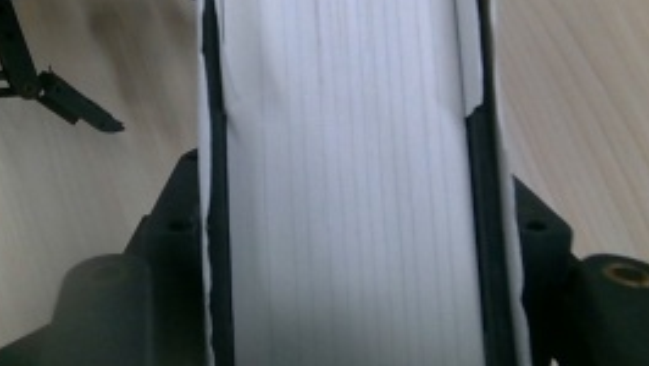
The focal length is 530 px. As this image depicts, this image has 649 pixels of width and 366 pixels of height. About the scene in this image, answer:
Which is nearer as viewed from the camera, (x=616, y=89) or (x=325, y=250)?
(x=325, y=250)

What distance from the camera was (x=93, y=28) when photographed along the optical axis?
0.282 metres

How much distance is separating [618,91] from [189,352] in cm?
28.3

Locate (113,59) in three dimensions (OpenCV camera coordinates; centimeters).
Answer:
(-11.6, -6.8, 28.1)

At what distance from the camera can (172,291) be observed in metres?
0.081

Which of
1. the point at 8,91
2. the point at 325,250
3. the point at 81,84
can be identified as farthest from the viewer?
the point at 81,84

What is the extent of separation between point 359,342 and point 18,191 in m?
0.258

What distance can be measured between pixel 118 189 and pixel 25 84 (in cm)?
7.9

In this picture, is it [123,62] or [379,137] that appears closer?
[379,137]

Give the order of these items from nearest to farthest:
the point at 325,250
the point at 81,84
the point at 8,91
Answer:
the point at 325,250 → the point at 8,91 → the point at 81,84

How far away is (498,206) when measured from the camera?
77 mm

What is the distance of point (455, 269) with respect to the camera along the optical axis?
7.6cm

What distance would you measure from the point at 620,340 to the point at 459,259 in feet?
0.068

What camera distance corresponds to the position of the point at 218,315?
0.075m

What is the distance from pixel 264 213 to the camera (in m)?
0.075

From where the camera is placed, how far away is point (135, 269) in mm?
73

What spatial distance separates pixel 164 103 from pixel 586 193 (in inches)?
8.93

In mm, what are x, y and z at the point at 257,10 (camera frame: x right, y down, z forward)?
(-10, -25, 76)

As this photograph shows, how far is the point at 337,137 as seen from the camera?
7.6cm

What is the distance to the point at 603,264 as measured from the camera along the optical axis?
79 millimetres

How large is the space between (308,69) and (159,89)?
0.225m

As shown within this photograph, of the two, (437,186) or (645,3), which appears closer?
(437,186)

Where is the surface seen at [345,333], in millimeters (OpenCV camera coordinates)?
(3, 21, 75)
